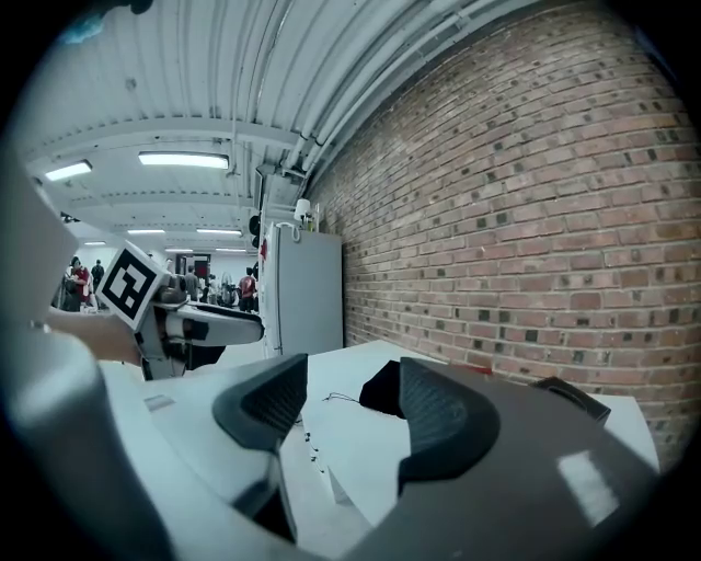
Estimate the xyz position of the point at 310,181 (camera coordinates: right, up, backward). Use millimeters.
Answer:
(-660, 1461, -2274)

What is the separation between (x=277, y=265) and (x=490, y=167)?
121.6cm

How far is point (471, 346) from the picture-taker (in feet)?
1.813

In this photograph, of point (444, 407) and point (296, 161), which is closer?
point (444, 407)

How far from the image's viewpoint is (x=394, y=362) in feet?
2.216

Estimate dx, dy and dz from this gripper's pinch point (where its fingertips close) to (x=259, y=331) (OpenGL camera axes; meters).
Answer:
(-0.112, -0.015, -0.079)

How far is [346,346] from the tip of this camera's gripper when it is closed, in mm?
1385

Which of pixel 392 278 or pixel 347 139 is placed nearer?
pixel 392 278

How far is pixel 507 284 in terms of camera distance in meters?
0.453

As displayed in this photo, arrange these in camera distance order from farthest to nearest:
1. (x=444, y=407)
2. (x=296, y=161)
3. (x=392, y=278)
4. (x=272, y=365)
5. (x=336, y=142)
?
(x=296, y=161) > (x=336, y=142) > (x=392, y=278) > (x=272, y=365) > (x=444, y=407)

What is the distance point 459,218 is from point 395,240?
371mm

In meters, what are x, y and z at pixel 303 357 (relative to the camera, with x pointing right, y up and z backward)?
(-0.030, -0.049, -0.092)

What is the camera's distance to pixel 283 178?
76.39 inches

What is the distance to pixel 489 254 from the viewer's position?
0.509m

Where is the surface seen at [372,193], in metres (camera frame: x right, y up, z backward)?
(0.132, 0.582, -1.072)

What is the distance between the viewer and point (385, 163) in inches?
37.56

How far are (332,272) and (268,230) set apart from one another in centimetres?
55.1

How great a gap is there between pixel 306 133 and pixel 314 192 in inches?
35.46

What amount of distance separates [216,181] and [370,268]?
3.150m

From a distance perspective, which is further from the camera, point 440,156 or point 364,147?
point 364,147

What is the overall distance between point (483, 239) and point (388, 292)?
57.5 centimetres

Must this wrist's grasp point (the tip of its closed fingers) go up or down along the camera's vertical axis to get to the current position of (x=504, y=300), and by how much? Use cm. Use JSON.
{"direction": "down", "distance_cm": 3.0}

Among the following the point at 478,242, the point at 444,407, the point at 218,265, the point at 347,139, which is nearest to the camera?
the point at 444,407

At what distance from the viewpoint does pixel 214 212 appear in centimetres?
294.1

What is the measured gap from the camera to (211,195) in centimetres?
245.4

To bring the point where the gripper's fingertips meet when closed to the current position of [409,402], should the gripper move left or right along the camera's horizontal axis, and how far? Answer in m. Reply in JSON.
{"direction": "right", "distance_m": 0.038}

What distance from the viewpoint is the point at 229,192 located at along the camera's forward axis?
8.290 feet
